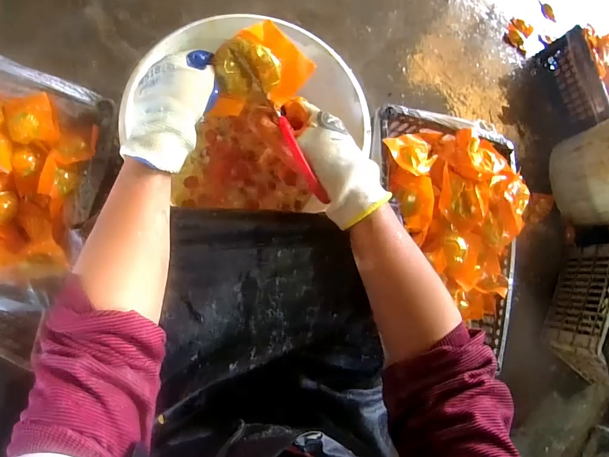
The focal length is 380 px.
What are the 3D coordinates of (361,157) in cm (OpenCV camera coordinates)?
(5.7, -6.8, 35.6)

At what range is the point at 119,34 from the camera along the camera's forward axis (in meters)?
0.760

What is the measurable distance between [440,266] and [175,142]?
45.2 cm

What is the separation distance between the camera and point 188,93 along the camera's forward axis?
0.301 metres

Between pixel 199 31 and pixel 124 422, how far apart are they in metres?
0.488

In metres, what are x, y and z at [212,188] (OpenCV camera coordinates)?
(-0.156, -0.069, 0.626)

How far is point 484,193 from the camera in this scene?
60.5cm

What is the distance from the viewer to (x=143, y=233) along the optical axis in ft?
0.867

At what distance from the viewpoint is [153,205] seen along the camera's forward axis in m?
0.275

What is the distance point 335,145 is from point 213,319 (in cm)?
19.8

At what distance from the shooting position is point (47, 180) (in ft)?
1.345

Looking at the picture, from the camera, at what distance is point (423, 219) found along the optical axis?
0.574 metres

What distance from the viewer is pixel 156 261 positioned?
27.5 centimetres

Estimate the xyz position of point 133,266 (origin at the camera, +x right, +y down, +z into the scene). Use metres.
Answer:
(-0.126, 0.028, 0.256)

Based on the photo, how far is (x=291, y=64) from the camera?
1.118 feet

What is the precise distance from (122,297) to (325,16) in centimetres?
88.7

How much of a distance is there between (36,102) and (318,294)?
438mm

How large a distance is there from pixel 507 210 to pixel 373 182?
417mm
